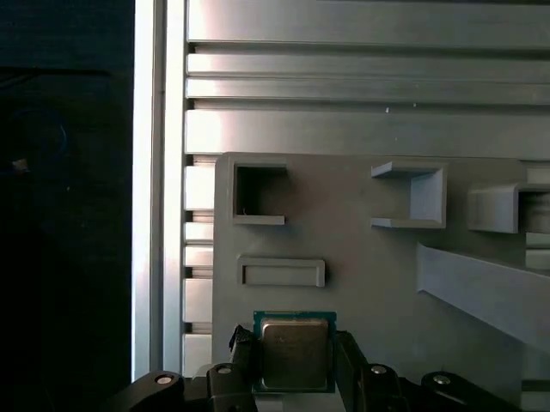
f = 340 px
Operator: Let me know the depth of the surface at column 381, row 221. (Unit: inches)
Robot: 8.3 inches.
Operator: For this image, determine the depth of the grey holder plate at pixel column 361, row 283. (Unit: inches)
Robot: 9.3 inches.
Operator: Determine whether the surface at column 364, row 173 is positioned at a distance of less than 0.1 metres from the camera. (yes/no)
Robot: No.
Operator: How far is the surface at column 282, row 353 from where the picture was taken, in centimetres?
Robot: 14.5 centimetres.
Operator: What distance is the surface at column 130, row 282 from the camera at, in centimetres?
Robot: 107.1 centimetres.
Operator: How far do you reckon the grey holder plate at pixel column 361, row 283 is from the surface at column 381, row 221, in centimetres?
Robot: 5.0 centimetres.
